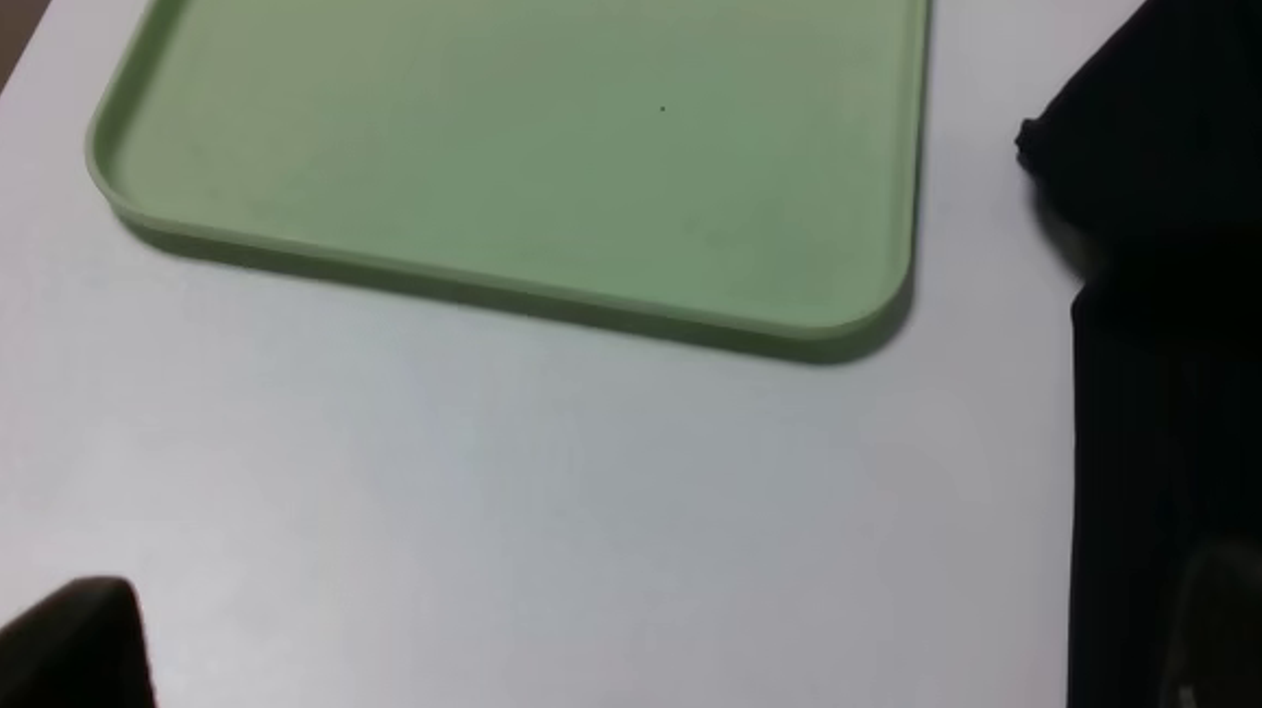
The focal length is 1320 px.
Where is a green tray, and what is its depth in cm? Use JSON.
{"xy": [576, 55], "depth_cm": 46.6}
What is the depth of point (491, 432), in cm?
39.3
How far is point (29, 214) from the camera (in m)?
0.426
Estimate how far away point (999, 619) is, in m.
0.371
